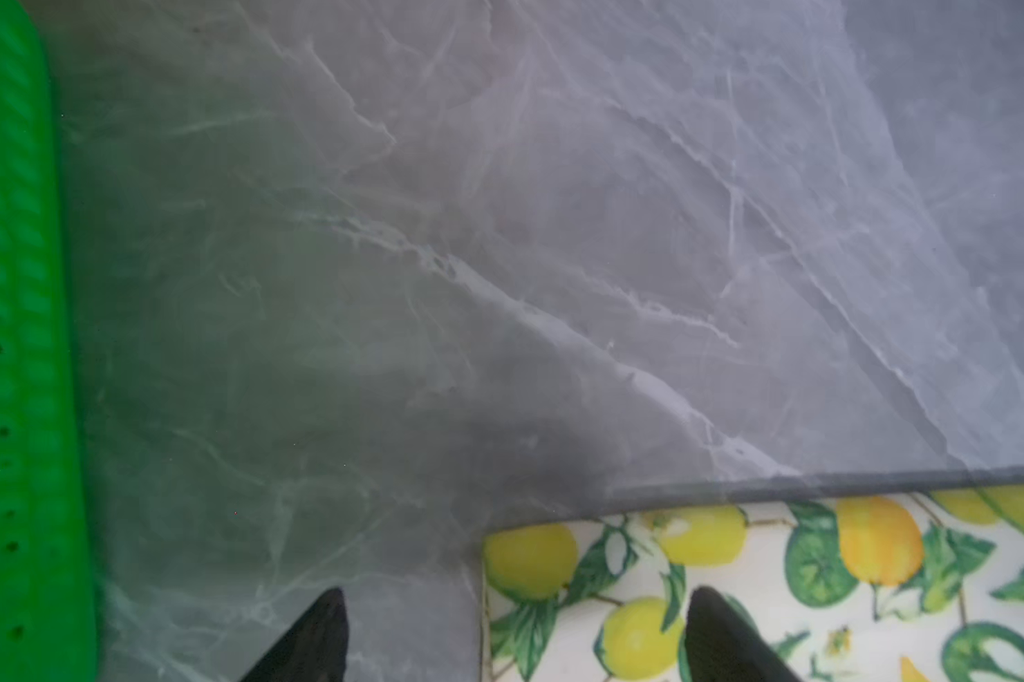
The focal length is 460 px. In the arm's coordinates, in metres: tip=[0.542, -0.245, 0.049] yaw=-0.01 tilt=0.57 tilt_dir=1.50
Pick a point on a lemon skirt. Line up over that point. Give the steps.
Lemon skirt: at (987, 622)
Spot straight below the gripper: (513, 581)
Offset right in the picture ≈ 0.115 m
Offset up in the picture ≈ -0.010 m
Picture right, in the arm's axes = (cos(yaw), sin(yaw)) = (cos(-0.01), sin(-0.01)) = (1.000, -0.010)
Picture up, in the arm's axes = (-sin(yaw), cos(yaw)) = (0.010, 1.000)
Move = offset right * picture right + offset up * picture up = 0.115 * (1.000, -0.010) + (-0.010) * (0.010, 1.000) = (0.115, -0.011) m
Goal = tip + move = (0.542, -0.245) + (0.115, -0.011) = (0.657, -0.256) m
Distance to move = sqrt(0.115^2 + (-0.011)^2) = 0.116 m
Already lined up (within 0.02 m)? 0.116 >= 0.02, so no
